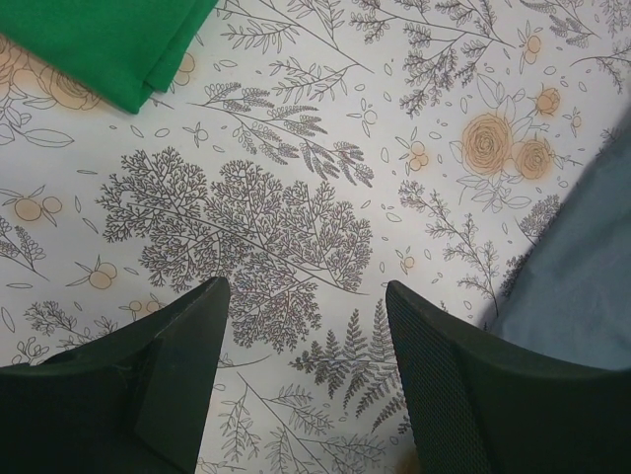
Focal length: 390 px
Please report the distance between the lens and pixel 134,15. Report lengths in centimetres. 16.6 centimetres
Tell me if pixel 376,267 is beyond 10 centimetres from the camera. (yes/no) yes
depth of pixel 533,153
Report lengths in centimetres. 26.3 centimetres
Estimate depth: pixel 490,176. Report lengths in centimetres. 25.7 centimetres
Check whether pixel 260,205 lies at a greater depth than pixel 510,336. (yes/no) no
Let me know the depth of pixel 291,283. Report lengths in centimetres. 23.1 centimetres
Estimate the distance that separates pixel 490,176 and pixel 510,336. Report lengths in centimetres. 11.8 centimetres
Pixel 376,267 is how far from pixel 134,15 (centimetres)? 18.3 centimetres
